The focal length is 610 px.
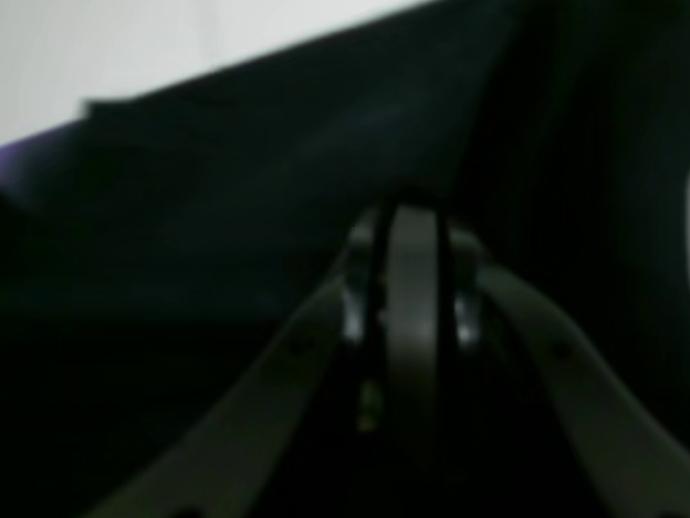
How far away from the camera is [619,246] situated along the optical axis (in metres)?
0.173

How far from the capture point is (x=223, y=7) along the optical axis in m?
0.237

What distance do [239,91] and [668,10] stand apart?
0.140 metres

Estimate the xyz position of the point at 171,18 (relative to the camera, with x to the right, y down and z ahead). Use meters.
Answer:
(-0.063, -0.089, 0.245)

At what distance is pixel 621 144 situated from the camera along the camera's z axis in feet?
0.570

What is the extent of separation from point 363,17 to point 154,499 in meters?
0.184

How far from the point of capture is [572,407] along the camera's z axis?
68 millimetres

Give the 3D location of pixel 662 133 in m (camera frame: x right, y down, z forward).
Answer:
(0.094, -0.037, 0.171)

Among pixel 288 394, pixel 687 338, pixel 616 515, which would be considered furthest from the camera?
pixel 687 338

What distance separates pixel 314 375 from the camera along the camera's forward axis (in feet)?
0.262

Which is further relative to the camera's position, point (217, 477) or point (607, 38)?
point (607, 38)

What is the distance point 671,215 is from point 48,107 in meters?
0.240

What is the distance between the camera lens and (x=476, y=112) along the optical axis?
185 millimetres

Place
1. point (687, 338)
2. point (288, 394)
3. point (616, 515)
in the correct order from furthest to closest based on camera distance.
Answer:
point (687, 338), point (288, 394), point (616, 515)

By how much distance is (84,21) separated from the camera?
0.260 metres

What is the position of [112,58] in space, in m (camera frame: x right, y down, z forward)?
(-0.088, -0.077, 0.256)

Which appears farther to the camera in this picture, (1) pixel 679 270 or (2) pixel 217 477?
(1) pixel 679 270

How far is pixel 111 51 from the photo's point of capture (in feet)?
0.840

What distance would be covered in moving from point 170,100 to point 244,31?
0.037 meters

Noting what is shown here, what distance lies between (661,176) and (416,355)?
4.74 inches

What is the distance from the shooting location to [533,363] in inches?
3.00

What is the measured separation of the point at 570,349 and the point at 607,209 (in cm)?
11.0

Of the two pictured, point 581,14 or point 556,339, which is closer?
point 556,339
